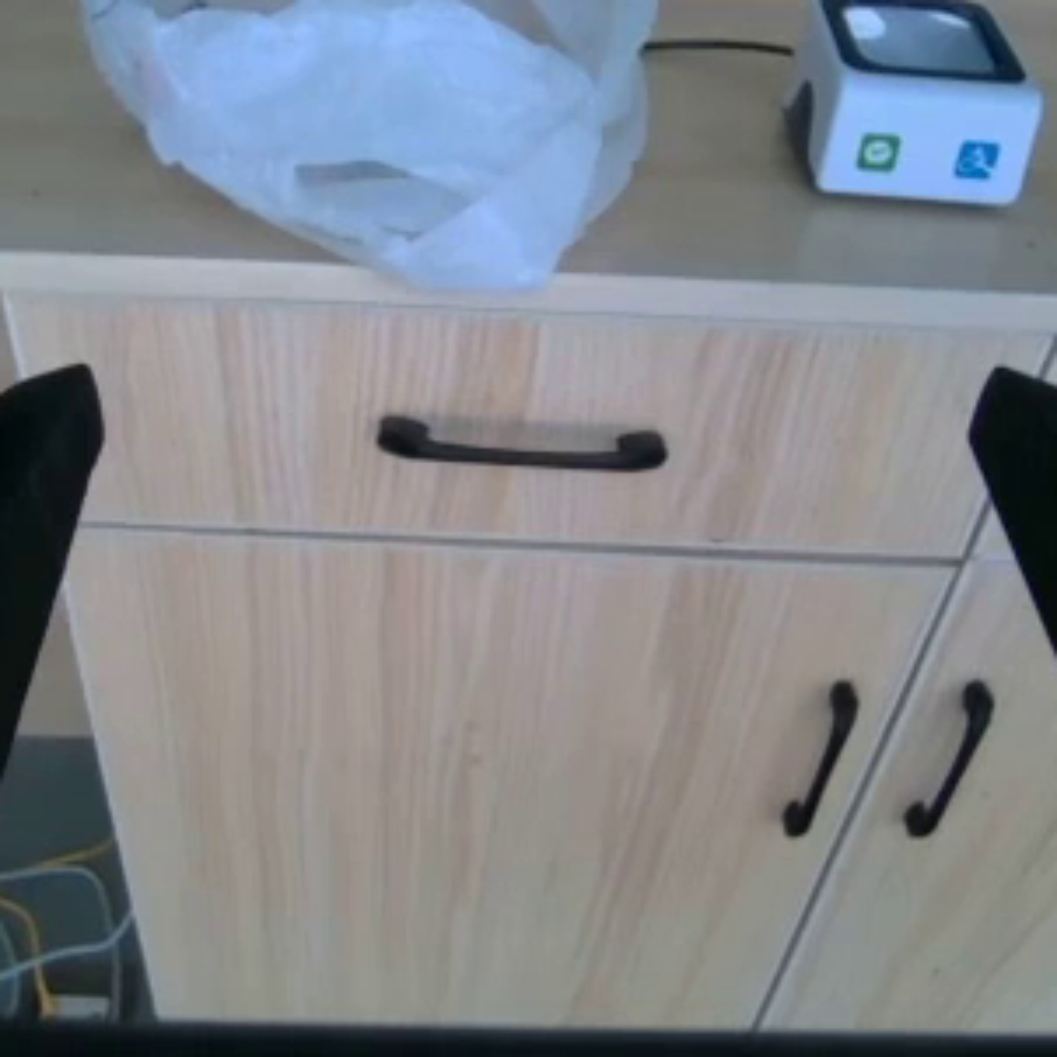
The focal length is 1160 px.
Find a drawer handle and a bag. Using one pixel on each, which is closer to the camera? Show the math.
Drawer handle: at (925, 813), depth ≈ 68.9 cm
Bag: at (411, 26), depth ≈ 42.1 cm
Depths: 42.1 < 68.9
Answer: bag
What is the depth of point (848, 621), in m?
0.604
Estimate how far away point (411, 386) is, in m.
0.512
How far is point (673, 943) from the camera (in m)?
0.795
